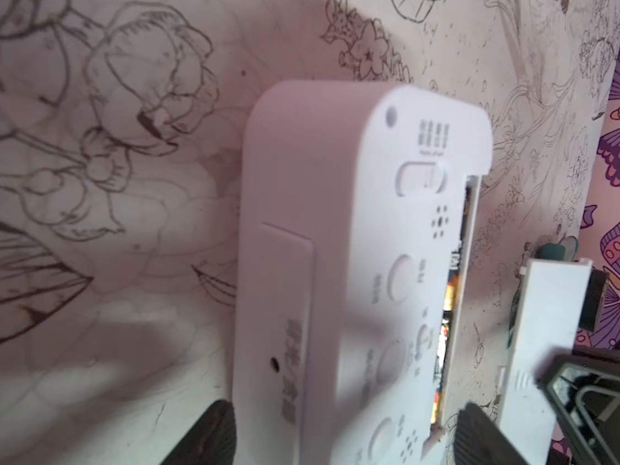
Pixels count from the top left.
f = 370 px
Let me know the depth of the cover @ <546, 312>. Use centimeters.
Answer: 14.1 centimeters
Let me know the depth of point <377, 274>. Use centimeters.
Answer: 8.7 centimeters
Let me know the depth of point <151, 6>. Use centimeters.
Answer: 8.6 centimeters
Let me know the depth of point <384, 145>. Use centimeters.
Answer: 7.9 centimeters
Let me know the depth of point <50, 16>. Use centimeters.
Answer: 7.6 centimeters
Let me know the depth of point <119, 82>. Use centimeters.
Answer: 8.6 centimeters
